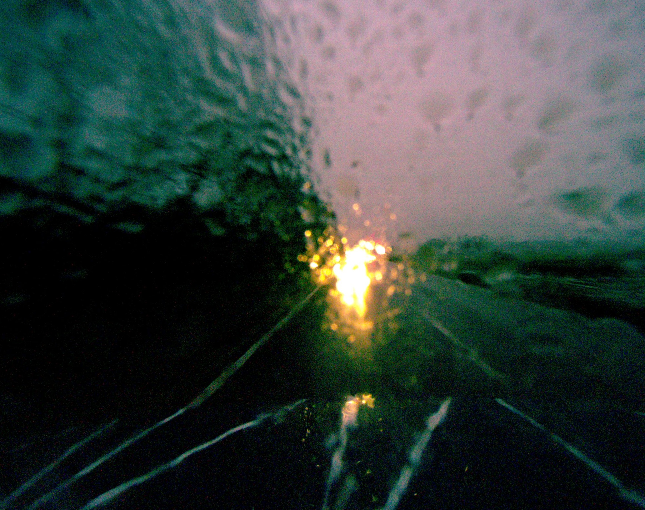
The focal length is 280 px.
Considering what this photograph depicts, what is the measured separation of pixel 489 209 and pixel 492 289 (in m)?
12.0

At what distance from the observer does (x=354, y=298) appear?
33.5 feet

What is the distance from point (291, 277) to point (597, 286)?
22248mm

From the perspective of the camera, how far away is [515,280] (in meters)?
23.8

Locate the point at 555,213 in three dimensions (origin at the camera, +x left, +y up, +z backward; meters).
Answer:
(-1.88, 0.33, -2.10)

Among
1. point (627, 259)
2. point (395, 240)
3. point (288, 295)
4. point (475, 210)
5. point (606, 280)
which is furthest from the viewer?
point (627, 259)

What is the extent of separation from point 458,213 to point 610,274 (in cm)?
3881

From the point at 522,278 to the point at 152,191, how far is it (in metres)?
29.2

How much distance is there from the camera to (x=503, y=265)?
46474mm

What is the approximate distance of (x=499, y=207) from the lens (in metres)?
2.00

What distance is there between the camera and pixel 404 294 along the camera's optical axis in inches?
413

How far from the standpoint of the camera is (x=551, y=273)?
1194 inches

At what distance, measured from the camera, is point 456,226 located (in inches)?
95.3

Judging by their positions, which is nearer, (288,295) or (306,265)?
(288,295)

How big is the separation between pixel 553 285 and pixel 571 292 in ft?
12.8

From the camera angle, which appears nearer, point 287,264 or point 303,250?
point 287,264

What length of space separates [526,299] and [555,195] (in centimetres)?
1001

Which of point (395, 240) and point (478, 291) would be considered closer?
point (395, 240)

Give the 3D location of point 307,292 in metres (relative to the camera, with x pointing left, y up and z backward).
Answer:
(0.64, -1.70, -13.10)

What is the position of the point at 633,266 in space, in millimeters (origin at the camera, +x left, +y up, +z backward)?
(-44563, -1703, -36103)

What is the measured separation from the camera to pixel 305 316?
25.1 feet

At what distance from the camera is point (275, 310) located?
9.46 meters

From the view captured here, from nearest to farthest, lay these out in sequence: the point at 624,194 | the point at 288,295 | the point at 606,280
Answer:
the point at 624,194
the point at 288,295
the point at 606,280
